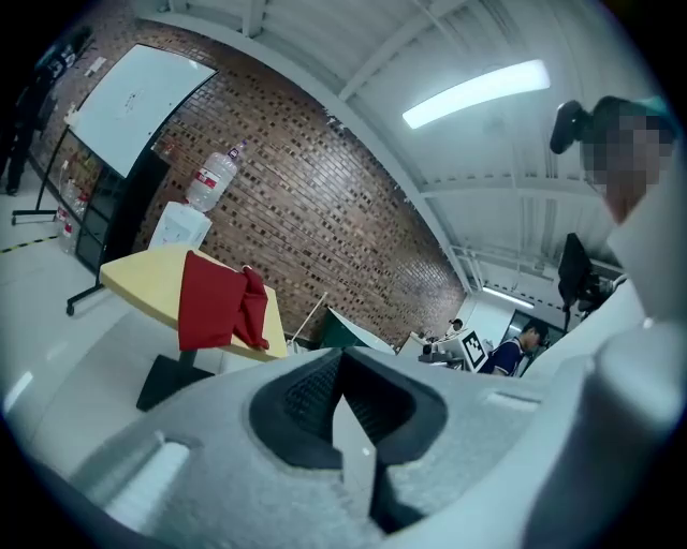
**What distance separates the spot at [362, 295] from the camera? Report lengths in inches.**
85.7 inches

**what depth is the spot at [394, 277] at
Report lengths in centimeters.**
237.6 centimeters

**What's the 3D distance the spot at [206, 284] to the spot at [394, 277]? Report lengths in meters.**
2.275 meters

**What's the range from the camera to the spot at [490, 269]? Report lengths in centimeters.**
297.8 centimeters

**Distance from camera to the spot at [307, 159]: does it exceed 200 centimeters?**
No

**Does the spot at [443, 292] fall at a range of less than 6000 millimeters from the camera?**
Yes

